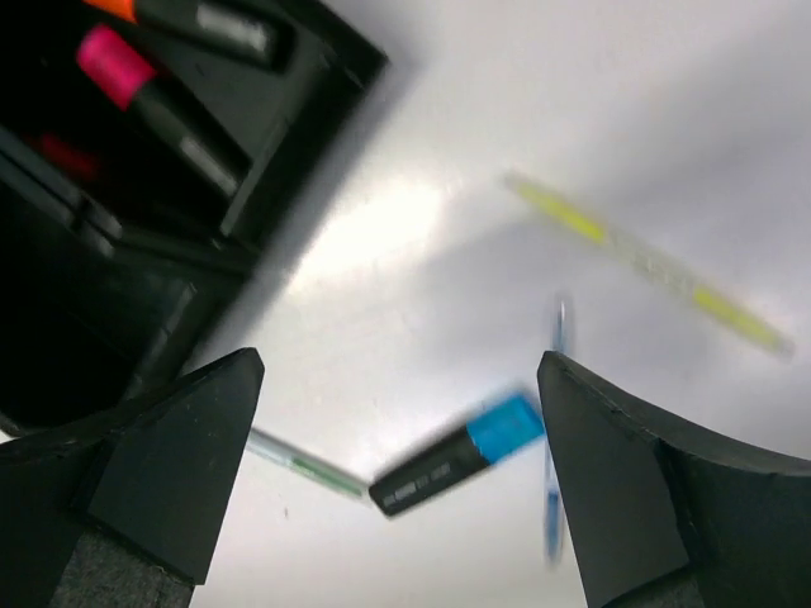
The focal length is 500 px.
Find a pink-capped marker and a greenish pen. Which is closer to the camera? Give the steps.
Pink-capped marker: at (128, 76), depth ≈ 24.4 cm
Greenish pen: at (306, 462), depth ≈ 29.7 cm
Comparison: 24.4 < 29.7
Closer: pink-capped marker
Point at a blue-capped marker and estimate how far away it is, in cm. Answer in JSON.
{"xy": [456, 454], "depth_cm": 25.8}
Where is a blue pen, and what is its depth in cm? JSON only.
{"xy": [553, 517], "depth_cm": 27.1}
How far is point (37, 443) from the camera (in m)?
0.08
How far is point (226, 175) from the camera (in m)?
0.24
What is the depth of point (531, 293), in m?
0.25
